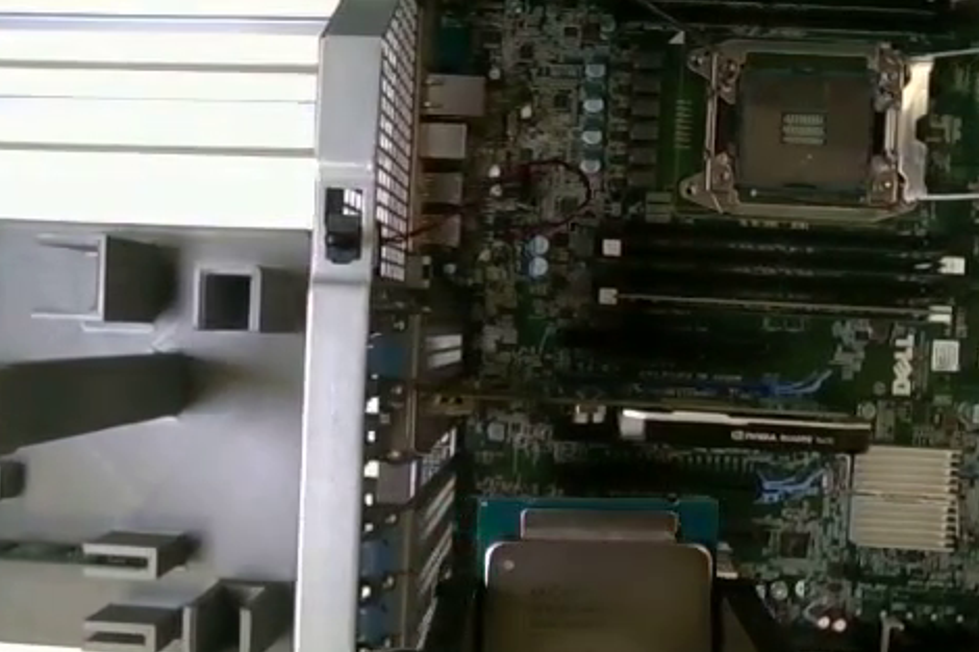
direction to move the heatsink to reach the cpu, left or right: left
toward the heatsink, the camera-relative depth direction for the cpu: farther
